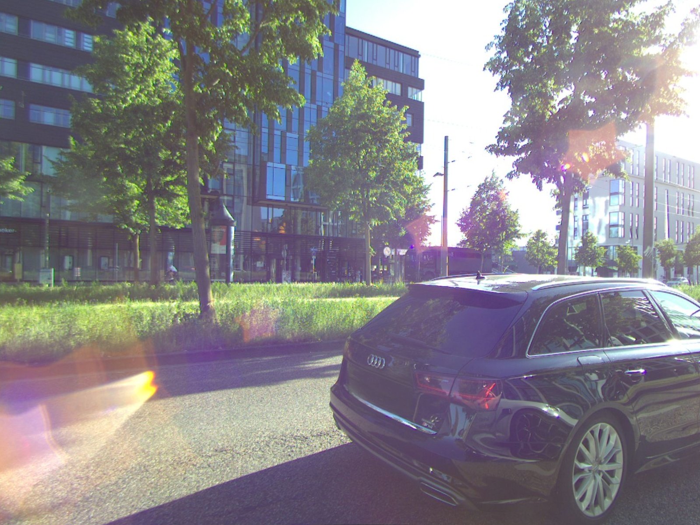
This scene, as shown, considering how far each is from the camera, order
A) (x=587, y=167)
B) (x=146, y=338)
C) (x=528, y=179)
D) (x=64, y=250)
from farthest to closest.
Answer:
1. (x=64, y=250)
2. (x=587, y=167)
3. (x=528, y=179)
4. (x=146, y=338)

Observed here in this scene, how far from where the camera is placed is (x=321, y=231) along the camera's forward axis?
5394cm

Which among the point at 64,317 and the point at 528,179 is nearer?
the point at 64,317

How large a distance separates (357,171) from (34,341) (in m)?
15.7

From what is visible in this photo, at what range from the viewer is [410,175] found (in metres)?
21.7

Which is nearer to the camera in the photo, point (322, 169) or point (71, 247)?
point (322, 169)

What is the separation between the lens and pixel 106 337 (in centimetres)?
653

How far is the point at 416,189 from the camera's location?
37.0 m

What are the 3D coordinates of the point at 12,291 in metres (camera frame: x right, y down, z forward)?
(-10.73, 0.89, 14.22)

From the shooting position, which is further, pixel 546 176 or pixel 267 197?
pixel 267 197

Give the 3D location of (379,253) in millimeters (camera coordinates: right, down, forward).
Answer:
(3611, -1103, 52473)

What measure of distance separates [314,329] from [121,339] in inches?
116

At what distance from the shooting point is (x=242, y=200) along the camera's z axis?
1844 inches

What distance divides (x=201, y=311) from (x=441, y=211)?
19181 mm

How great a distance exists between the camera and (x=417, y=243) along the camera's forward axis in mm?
37785

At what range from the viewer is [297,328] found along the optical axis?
7665 mm

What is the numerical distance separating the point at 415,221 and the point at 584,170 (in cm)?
2162

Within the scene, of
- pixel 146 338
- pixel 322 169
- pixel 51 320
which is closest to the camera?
pixel 146 338

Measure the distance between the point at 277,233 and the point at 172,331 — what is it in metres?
39.5

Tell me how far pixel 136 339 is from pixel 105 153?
12.6 metres

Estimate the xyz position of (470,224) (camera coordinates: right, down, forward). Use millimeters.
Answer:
(11817, -3578, 41856)

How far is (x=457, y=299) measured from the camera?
2.66 m

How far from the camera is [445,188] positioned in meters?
24.8
